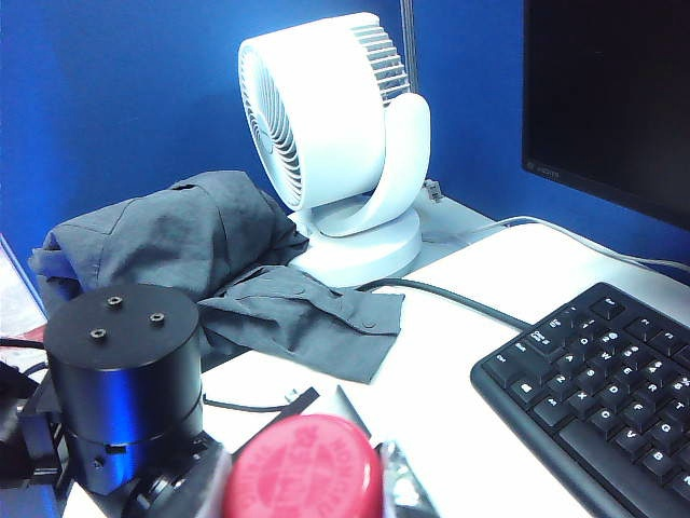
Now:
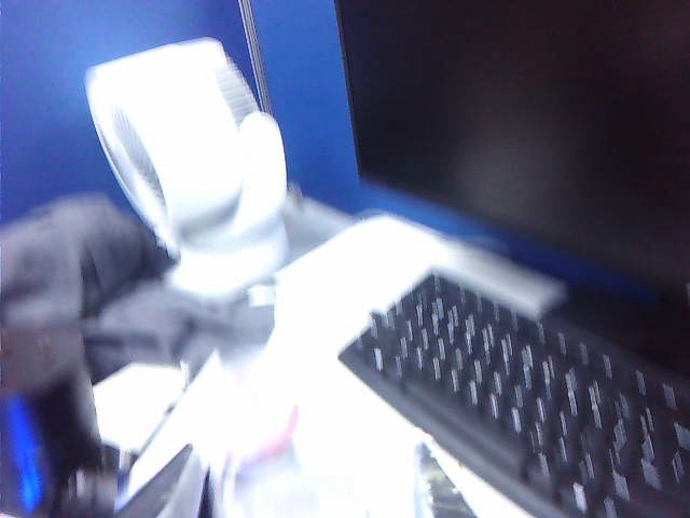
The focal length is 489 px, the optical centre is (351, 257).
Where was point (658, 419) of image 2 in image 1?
out of view
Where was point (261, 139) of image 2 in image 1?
[409, 121]
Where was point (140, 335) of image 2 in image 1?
[259, 317]
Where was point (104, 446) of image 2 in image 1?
[201, 440]
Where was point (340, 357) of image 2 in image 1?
[472, 376]
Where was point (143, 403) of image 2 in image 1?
[253, 390]
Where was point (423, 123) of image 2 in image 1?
[629, 99]
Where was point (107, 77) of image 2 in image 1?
[260, 46]
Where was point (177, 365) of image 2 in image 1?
[293, 357]
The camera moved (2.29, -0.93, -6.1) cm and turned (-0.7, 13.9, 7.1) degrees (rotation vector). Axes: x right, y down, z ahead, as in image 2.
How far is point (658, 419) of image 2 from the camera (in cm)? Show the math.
In image 1: out of view, so can't triangulate
Depth ≈ 35.0 cm
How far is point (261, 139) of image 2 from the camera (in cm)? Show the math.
In image 1: (409, 121)
Lens distortion: small
Without the rotation = (409, 121) rotated by (0.7, -13.9, -7.1) degrees = (272, 115)
Disparity in y = 115 − 139 = -24 px
Pixels from centre = 115 − 257 = -142 px
Depth = (focal length × move down − pixels from centre × move ahead) ÷ disparity = (489 × (-0.93) − (-142) × (-6.1)) ÷ (-24) = (-454.77 − 866.2) ÷ (-24) = -1320.97 ÷ (-24) = 55.0 cm
